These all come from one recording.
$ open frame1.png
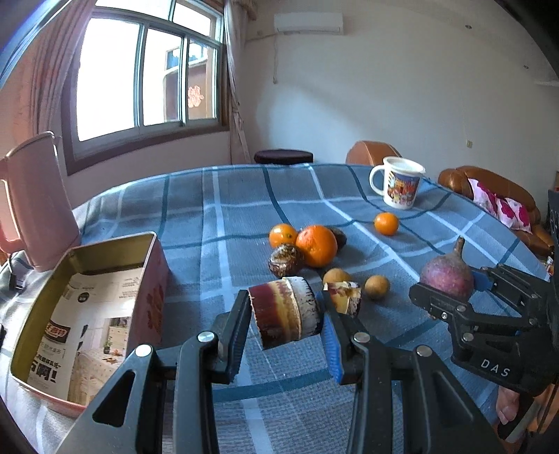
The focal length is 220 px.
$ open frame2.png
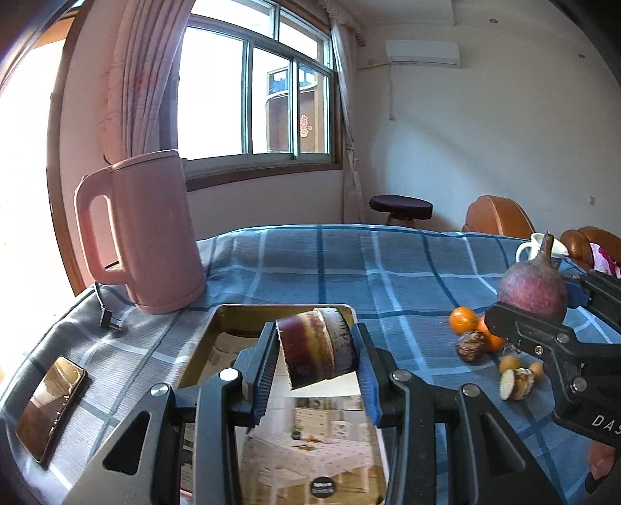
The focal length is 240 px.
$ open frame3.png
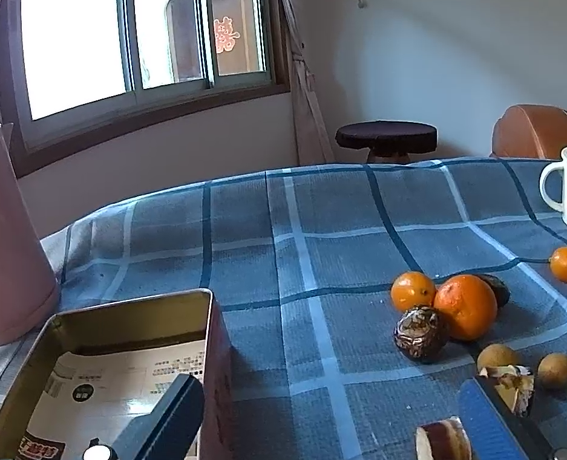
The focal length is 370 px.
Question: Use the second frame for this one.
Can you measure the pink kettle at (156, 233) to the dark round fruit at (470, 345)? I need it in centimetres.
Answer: About 41.4 centimetres.

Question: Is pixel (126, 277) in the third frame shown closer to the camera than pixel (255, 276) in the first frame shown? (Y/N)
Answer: N.

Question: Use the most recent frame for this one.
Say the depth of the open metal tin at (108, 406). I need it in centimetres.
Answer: About 22.3 centimetres.

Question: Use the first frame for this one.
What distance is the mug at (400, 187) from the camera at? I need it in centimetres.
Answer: About 39.2 centimetres.

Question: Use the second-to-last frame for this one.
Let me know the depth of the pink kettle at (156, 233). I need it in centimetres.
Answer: About 27.4 centimetres.

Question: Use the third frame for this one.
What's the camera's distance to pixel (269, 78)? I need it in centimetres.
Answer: About 232.0 centimetres.

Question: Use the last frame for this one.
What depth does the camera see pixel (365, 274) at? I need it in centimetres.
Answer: About 33.9 centimetres.

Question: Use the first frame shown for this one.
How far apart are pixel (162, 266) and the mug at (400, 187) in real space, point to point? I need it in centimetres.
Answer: About 44.4 centimetres.

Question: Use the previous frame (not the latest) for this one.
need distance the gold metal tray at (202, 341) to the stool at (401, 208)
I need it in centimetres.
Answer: About 209.8 centimetres.

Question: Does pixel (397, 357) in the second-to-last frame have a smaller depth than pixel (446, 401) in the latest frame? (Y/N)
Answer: N.

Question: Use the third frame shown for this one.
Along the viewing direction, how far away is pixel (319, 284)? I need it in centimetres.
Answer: About 33.1 centimetres.

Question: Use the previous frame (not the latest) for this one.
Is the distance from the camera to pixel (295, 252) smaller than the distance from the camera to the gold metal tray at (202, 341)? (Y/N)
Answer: N.

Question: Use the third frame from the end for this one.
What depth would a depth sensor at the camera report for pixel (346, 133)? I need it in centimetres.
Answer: About 222.0 centimetres.

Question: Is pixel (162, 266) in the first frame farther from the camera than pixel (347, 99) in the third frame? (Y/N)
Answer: N.

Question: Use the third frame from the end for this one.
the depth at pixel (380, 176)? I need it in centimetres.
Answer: About 45.5 centimetres.

